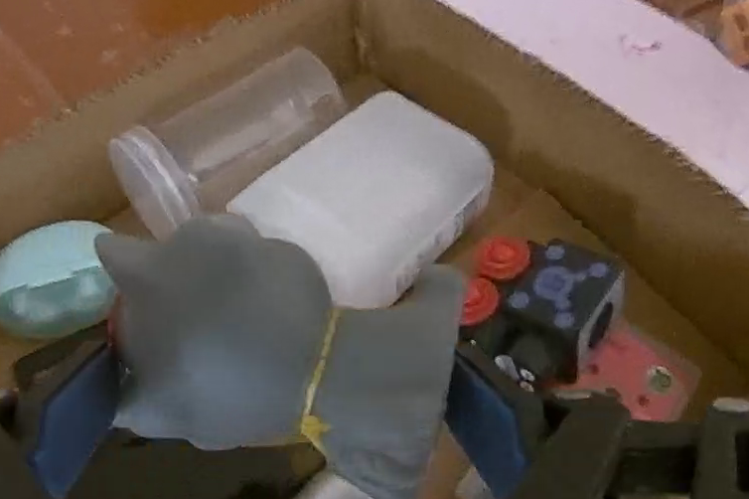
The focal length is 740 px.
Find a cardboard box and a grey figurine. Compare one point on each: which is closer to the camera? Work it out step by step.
Cardboard box: at (716, 286), depth ≈ 23.3 cm
Grey figurine: at (236, 349), depth ≈ 12.9 cm
Comparison: 12.9 < 23.3
Closer to the camera: grey figurine
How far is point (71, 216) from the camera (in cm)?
30.1
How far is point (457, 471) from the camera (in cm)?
22.6
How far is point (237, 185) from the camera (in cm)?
28.2
